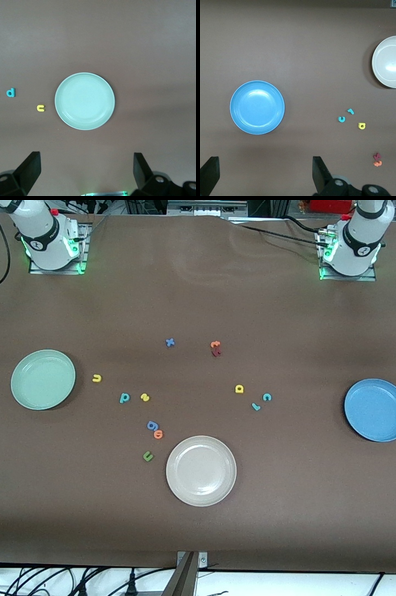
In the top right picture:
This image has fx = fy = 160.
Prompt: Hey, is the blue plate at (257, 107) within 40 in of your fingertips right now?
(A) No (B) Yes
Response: (B) Yes

